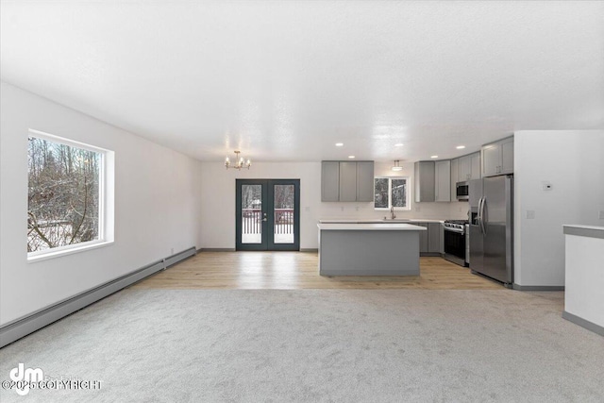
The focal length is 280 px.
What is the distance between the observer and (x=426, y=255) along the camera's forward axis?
23.8 ft

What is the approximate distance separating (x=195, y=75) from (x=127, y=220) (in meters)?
3.14

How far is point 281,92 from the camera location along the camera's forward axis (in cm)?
292

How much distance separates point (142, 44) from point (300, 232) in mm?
6245

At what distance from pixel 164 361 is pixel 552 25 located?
3771mm

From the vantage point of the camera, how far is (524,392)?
2070mm

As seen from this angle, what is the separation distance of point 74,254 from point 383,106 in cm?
416

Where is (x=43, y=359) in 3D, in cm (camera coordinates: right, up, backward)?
(-225, -137, -247)

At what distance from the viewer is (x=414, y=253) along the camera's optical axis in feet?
17.7

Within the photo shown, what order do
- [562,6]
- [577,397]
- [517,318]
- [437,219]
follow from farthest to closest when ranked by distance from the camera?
1. [437,219]
2. [517,318]
3. [577,397]
4. [562,6]

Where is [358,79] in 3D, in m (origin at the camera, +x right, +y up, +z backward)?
(0.51, 1.11, -2.58)

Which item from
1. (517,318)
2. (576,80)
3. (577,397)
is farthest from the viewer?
(517,318)

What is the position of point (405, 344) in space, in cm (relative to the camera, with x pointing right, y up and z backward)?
(100, -138, -275)

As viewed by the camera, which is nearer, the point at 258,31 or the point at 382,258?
the point at 258,31

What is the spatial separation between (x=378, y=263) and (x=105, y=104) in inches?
192

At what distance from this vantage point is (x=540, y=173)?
14.5ft

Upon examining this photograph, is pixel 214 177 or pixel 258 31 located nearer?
pixel 258 31

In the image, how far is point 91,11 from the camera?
1.70 meters

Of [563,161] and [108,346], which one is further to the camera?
[563,161]

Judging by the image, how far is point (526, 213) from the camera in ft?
14.7

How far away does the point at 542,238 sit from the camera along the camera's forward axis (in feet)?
14.5

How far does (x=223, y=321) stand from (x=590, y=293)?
4.09 meters

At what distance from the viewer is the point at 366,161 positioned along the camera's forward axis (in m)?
7.65
